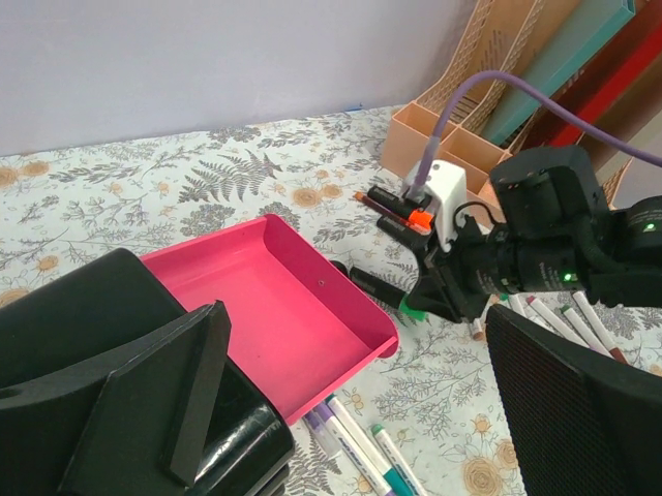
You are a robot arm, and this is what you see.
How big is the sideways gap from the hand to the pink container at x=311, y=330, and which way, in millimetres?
left: 40
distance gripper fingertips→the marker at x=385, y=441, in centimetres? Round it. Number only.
33
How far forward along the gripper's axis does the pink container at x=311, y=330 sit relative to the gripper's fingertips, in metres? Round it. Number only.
0.11
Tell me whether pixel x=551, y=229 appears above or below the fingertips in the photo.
above
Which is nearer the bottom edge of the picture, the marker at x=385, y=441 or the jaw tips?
the marker at x=385, y=441
